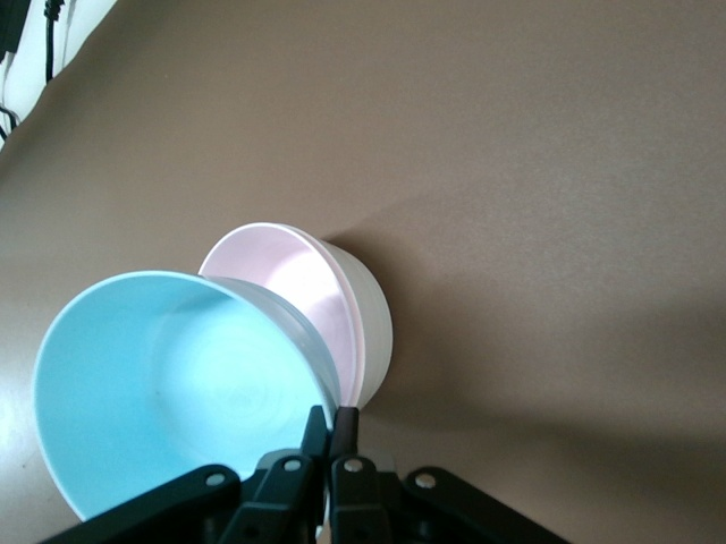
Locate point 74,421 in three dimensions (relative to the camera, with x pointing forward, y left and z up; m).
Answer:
(0.166, 0.111, -0.056)

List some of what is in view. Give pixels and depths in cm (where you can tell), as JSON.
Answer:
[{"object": "white bowl", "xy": [374, 329], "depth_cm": 21.7}, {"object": "blue bowl", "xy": [170, 387], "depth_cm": 19.0}, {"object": "pink bowl", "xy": [295, 285]}]

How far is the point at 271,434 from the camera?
7.39 inches

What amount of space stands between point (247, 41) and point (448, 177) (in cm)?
18.6

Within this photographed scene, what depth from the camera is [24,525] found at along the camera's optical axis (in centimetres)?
55.9

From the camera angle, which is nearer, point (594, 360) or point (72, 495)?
point (72, 495)

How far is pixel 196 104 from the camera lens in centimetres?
33.6

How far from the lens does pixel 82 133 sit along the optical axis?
0.445m

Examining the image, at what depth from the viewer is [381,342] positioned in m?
0.223

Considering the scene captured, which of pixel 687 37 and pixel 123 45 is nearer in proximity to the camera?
pixel 687 37

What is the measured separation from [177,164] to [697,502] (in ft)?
1.233

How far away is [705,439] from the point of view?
163mm

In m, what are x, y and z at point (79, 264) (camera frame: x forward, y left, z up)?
(0.452, 0.297, 0.009)

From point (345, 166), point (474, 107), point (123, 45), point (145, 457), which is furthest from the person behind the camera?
point (123, 45)

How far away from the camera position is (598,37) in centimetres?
18.2

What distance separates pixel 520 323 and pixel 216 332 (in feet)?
0.443

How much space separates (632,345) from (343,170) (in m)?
0.171

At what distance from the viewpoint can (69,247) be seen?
465 mm
